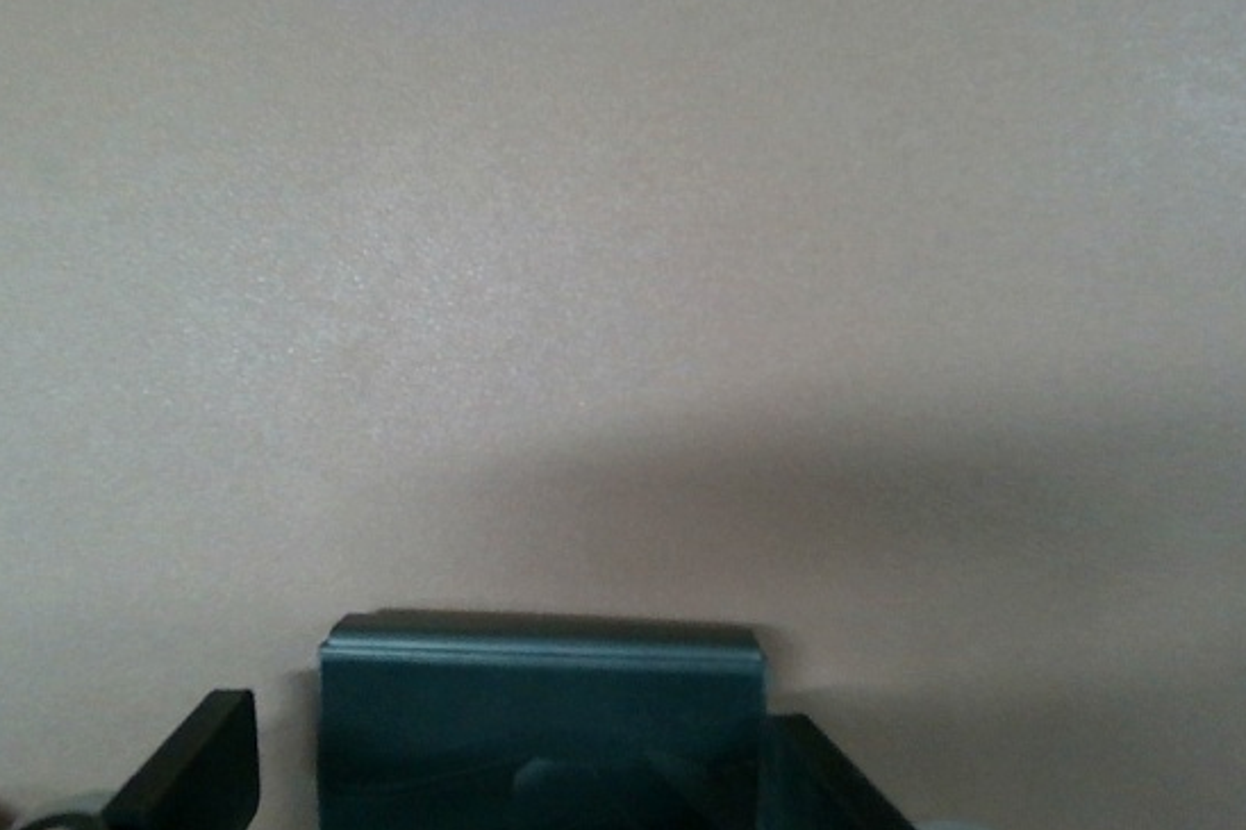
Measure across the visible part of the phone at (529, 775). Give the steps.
Actual size ≈ 7.1 cm
Opposite edges: (317, 775), (758, 775)
Size in pixels = 758 − 317 = 441 px
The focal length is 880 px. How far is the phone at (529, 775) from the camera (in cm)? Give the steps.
Depth = focal length × actual size / size in pixels = 880 × 7.1 / 441 = 14.2 cm
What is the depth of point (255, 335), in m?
0.160
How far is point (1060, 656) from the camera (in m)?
0.148
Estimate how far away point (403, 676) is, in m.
0.142
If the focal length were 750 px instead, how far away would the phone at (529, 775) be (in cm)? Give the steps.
Depth = focal length × actual size / size in pixels = 750 × 7.1 / 441 = 12.1 cm
